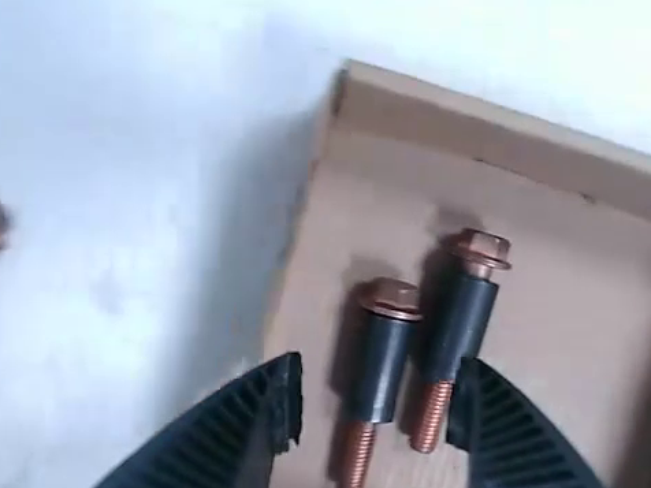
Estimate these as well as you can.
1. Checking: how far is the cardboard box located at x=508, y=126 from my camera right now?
Looking through the camera, the cardboard box located at x=508, y=126 is about 14.9 centimeters away.
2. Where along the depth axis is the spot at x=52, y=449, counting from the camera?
The camera's distance to the spot at x=52, y=449 comes out to 20.1 centimeters.
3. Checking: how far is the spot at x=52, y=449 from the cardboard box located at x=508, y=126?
From the spot at x=52, y=449 to the cardboard box located at x=508, y=126 it is 17.1 centimeters.
